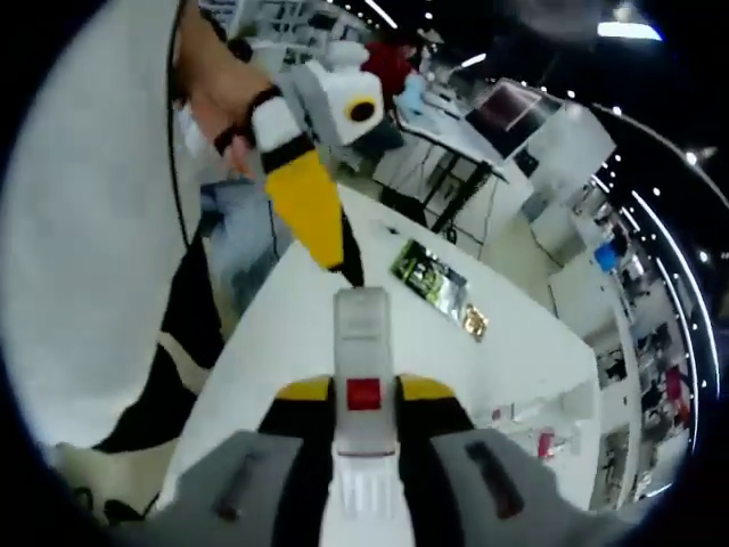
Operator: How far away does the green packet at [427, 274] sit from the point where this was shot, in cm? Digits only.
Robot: 42.4
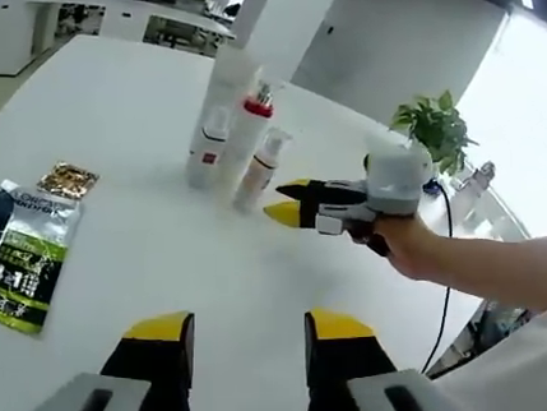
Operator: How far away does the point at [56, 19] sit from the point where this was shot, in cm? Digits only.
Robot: 171.4
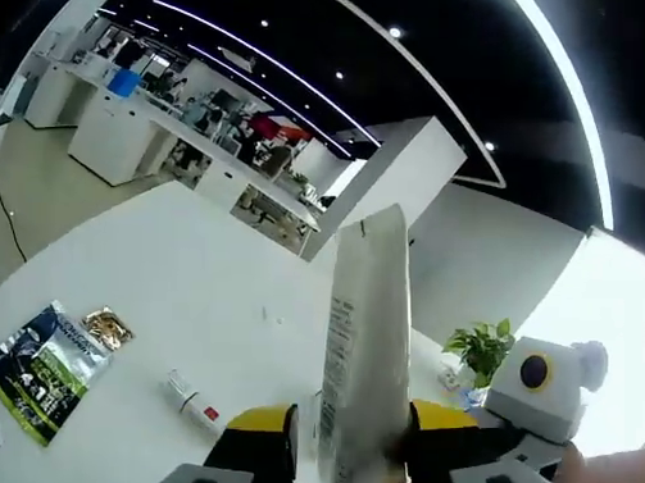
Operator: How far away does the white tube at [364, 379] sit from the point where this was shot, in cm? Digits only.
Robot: 8.6
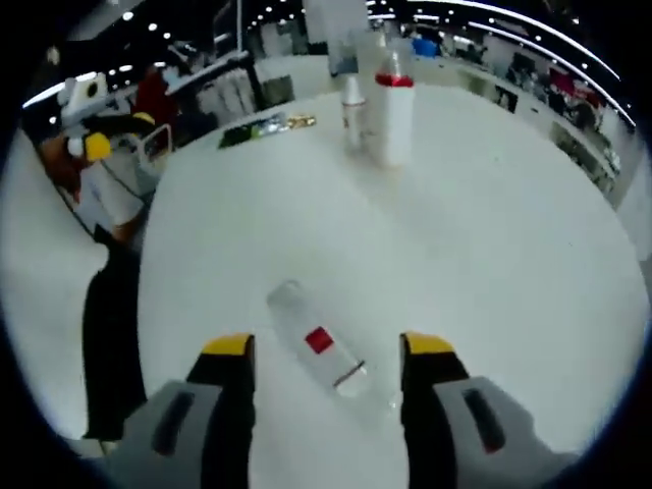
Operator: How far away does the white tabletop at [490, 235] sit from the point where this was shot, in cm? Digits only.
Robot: 19.4
